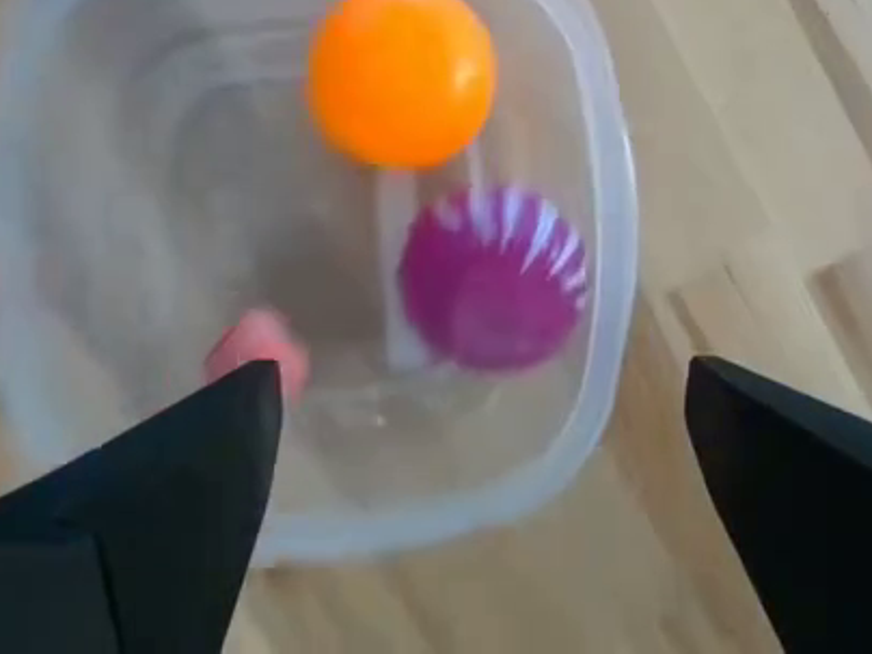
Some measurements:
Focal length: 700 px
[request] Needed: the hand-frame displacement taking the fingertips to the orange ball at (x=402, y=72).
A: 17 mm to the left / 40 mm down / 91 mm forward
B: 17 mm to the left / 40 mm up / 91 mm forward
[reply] B
